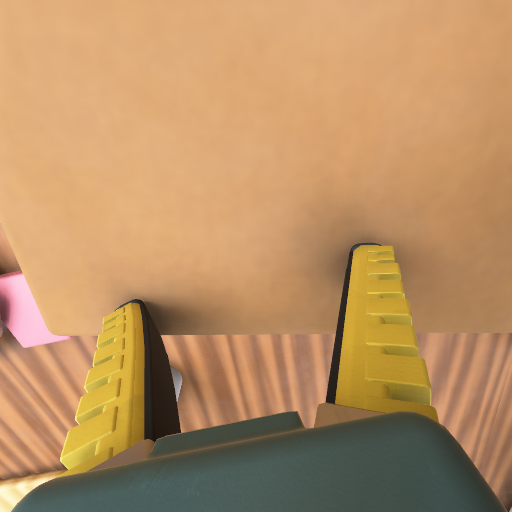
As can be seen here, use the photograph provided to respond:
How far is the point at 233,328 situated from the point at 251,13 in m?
0.139

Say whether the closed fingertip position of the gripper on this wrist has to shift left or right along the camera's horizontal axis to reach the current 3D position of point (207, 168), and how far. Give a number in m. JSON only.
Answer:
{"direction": "left", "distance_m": 0.017}

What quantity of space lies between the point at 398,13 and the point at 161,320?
0.167m

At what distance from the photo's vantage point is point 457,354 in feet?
1.553

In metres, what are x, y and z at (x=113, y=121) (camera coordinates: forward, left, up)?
(0.099, 0.055, 0.052)

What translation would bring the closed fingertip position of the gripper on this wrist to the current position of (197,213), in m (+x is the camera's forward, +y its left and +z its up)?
(-0.021, 0.023, 0.040)

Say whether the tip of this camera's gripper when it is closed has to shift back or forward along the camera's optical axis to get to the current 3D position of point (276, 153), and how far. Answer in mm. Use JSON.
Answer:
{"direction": "back", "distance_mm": 32}

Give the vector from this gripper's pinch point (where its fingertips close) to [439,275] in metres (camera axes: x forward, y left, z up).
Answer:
(0.000, -0.102, 0.010)

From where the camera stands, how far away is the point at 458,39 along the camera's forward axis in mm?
92

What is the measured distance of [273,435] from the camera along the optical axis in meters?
0.047

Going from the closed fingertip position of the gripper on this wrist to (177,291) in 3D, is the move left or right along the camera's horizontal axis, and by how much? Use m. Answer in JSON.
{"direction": "left", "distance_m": 0.038}

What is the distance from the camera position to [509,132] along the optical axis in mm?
108

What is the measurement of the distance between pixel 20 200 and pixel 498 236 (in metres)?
0.225

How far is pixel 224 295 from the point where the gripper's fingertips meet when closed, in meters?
0.014

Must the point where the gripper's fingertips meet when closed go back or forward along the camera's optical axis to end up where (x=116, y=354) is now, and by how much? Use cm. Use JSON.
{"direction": "back", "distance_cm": 4.3}

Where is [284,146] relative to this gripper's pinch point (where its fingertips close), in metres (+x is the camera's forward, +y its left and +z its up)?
(-0.033, -0.015, 0.066)

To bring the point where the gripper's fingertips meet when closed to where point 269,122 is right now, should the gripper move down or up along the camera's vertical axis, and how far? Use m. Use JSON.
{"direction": "up", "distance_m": 0.074}

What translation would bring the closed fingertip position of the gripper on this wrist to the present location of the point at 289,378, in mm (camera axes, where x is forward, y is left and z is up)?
(341, -65, -207)

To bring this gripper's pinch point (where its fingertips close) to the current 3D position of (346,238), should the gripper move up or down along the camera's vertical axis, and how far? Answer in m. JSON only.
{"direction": "up", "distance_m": 0.029}

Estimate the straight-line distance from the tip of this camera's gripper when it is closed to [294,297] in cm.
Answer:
2.5
